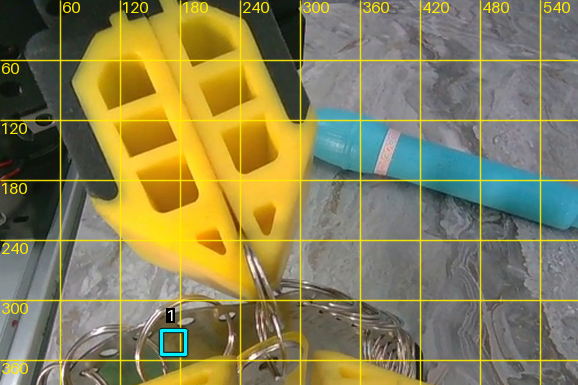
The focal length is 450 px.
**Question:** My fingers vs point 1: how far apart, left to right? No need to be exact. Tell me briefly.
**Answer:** Roughly 28 mm to the left.

